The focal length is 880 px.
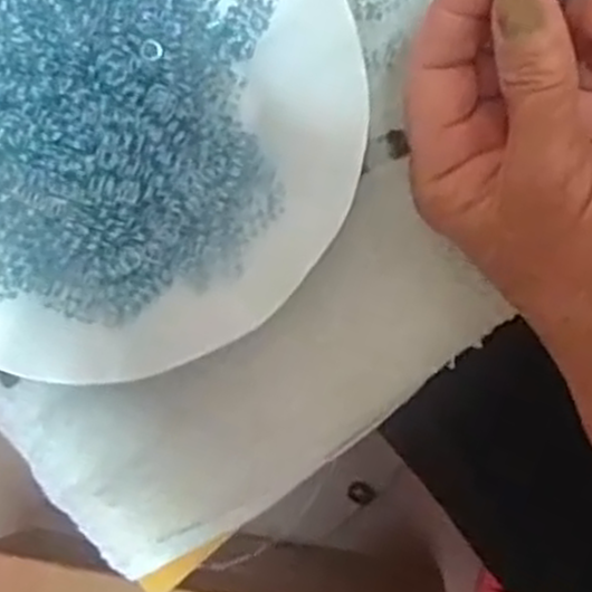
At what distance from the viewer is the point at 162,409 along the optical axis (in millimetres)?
311

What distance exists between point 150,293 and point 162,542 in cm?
8.4

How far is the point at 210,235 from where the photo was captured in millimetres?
308

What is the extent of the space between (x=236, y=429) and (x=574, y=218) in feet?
0.44

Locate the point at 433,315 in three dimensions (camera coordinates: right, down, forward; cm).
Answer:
(4.9, 0.7, 31.3)

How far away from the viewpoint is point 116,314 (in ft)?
1.01

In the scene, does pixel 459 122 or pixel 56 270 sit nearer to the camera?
pixel 459 122

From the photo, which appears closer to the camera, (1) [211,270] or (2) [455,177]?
(2) [455,177]

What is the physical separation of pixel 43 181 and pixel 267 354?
9.7cm

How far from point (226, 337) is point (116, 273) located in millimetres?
45

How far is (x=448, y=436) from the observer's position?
40.3 cm

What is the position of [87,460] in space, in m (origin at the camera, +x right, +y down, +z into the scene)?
(-0.071, 0.056, 0.316)

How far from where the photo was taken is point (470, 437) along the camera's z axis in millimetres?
402

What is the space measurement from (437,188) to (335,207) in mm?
42

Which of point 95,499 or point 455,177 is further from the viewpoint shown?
point 95,499

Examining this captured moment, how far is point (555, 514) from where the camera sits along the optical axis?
38.4 cm

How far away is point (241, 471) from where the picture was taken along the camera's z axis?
309 millimetres

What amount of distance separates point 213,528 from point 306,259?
0.317 ft

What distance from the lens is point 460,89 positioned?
0.28m

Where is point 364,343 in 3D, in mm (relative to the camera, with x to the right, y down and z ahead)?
(24, 16, 310)

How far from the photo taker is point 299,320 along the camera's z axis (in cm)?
30.9
